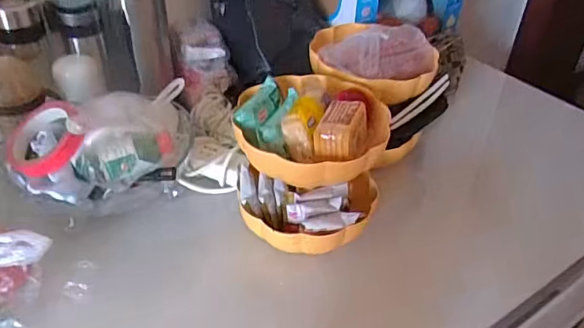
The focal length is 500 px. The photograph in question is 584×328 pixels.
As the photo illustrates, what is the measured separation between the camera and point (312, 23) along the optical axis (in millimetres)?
971

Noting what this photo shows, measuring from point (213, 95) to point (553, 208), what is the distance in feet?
2.414

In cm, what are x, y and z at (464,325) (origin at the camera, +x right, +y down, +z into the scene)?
(42.8, 40.1, 123.8)

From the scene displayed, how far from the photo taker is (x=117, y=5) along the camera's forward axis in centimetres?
74.9

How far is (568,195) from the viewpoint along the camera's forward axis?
0.993 m

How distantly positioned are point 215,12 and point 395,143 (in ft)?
1.280

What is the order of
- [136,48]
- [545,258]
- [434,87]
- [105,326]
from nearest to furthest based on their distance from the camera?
[105,326] → [434,87] → [136,48] → [545,258]

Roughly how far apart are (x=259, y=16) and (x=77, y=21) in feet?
0.925

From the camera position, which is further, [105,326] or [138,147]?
[105,326]

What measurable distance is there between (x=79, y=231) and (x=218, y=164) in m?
0.203

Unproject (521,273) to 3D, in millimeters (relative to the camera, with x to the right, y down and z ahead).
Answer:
(521, 249, 1134)

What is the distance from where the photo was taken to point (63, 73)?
73.7 cm

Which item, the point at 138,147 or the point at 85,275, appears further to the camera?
the point at 85,275

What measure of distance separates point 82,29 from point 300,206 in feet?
1.490

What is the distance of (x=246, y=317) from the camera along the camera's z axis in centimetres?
67.2

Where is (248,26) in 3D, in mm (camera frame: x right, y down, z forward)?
(-72, -229, 833)

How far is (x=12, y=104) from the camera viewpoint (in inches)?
27.78

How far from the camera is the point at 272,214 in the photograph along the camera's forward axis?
612 mm

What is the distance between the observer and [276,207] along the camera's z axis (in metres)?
0.617

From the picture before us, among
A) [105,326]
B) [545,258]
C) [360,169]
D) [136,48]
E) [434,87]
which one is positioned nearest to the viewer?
[360,169]

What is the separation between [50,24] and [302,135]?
0.468 m

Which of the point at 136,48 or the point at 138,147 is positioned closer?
the point at 138,147

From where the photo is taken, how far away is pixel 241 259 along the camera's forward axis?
68.4 cm
